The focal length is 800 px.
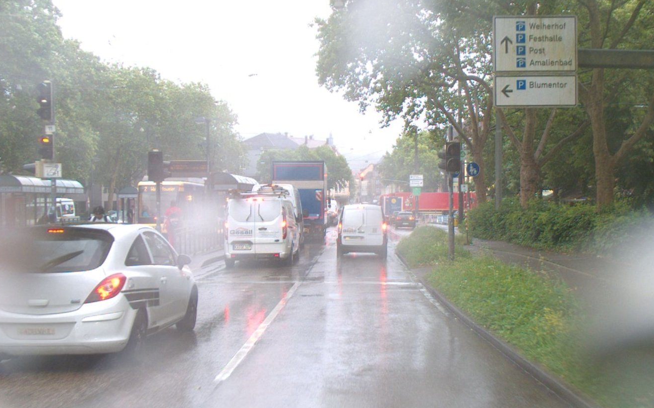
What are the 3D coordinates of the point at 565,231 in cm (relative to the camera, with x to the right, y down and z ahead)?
(794, 87, 2628)

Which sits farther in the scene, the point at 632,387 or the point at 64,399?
the point at 64,399

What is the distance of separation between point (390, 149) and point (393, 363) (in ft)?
31.3

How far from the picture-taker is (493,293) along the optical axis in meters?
12.0

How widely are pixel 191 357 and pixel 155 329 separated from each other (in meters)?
0.83

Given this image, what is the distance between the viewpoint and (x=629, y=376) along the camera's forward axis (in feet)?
22.1

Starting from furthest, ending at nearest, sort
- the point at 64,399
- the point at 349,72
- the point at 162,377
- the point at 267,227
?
the point at 349,72 > the point at 267,227 > the point at 162,377 > the point at 64,399

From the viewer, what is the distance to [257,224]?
22890 mm

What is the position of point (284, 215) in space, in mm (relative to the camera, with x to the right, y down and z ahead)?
(-1198, 312, 22955)

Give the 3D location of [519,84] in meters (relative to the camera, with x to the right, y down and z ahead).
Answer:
(4.21, -2.49, 17.25)

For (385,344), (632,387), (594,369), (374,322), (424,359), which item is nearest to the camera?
(632,387)

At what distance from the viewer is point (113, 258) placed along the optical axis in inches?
320

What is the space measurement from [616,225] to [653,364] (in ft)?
48.1

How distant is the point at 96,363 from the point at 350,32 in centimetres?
2899

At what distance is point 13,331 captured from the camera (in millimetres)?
7686

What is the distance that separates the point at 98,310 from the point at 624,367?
4.88m

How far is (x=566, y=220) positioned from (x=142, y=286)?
19.7 meters

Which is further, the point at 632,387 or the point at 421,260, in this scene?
the point at 421,260

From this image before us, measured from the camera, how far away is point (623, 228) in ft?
67.7

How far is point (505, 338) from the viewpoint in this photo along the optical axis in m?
9.70

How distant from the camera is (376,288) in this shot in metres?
26.8

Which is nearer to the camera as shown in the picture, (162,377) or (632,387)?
(632,387)

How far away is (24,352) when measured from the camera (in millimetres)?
7440
